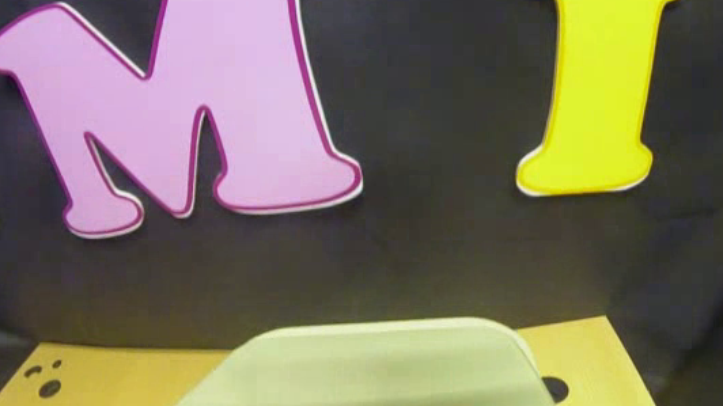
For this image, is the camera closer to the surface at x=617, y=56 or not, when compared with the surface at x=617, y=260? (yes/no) Yes.
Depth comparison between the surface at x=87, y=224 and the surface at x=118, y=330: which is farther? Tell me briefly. The surface at x=118, y=330.
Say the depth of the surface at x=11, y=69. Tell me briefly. Roughly 31.9 cm from the viewpoint.
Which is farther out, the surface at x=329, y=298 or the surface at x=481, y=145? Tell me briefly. The surface at x=329, y=298 is further.
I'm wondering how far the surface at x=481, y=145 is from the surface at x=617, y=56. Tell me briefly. The distance is about 16.5 cm.
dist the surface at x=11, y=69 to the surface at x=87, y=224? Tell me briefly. Best guess: 22.6 cm.
